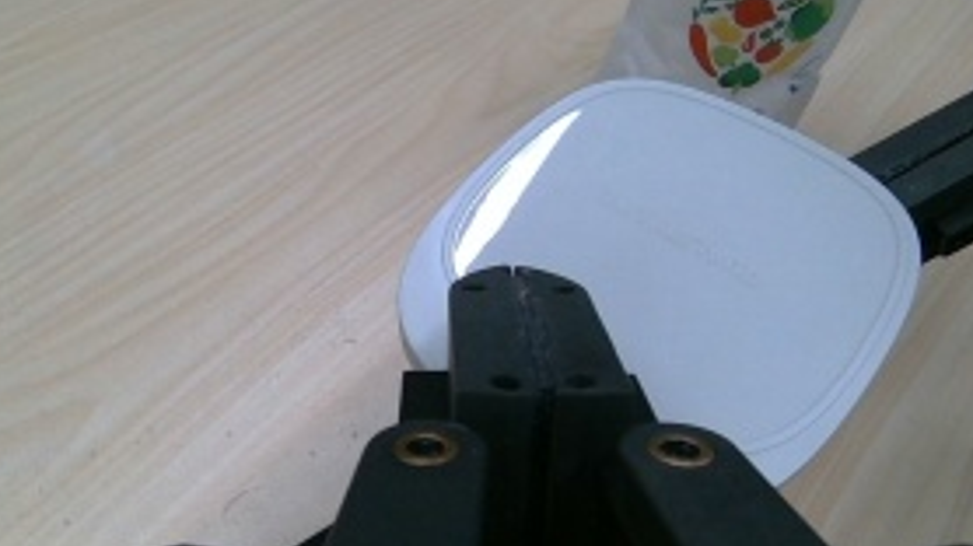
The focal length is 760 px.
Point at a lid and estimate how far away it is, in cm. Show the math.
Position in the image: (736, 246)
Edges: (456, 194), (895, 339)
Apparent size = √((895 − 456)² + (339 − 194)²) = 462 px
Physical size ≈ 7.5 cm
Distance = focal length × physical size / apparent size = 760 × 7.5 / 462 = 12.3 cm
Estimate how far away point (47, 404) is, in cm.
23.6
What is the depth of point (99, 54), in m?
0.35
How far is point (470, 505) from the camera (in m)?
0.07
